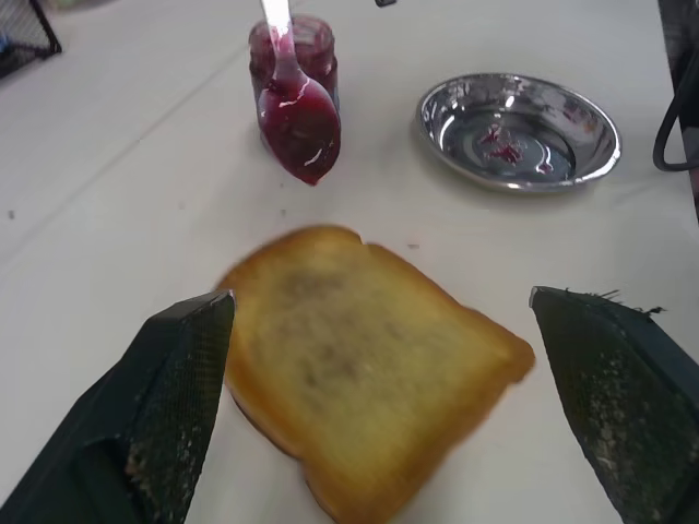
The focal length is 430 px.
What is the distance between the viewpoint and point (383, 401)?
0.180 m

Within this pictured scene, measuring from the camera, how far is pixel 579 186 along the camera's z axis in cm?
27.3

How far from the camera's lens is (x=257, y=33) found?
26.5cm

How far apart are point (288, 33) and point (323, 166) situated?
0.086m

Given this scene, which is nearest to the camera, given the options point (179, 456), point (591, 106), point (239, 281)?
point (179, 456)

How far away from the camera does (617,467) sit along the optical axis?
0.073m

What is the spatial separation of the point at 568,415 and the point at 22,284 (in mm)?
275

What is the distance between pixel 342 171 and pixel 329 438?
191mm

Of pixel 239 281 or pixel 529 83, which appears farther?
pixel 529 83

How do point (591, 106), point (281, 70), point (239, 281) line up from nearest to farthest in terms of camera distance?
1. point (239, 281)
2. point (281, 70)
3. point (591, 106)

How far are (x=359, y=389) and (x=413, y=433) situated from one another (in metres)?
0.028

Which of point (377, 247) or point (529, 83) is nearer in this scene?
point (377, 247)

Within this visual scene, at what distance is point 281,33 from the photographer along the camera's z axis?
0.819 feet

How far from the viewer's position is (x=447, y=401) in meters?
0.179

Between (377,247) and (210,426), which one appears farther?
(377,247)

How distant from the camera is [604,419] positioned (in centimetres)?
7.6

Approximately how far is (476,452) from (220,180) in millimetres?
229

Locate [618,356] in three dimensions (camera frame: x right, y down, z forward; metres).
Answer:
(0.045, 0.015, 0.072)

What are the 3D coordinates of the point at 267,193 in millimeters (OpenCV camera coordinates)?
(-55, -49, 291)

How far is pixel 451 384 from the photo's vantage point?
184 millimetres

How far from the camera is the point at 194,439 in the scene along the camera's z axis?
0.248 feet

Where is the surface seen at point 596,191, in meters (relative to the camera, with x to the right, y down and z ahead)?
(0.169, -0.051, 0.294)

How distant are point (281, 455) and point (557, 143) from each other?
0.282m
